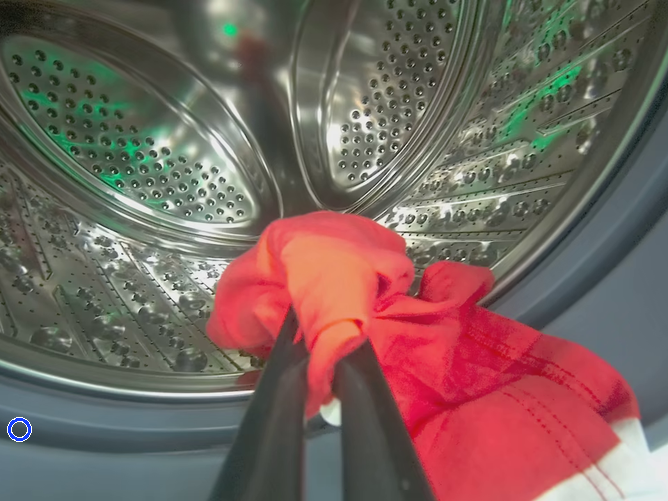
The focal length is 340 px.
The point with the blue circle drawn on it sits 0.16 meters from the camera.
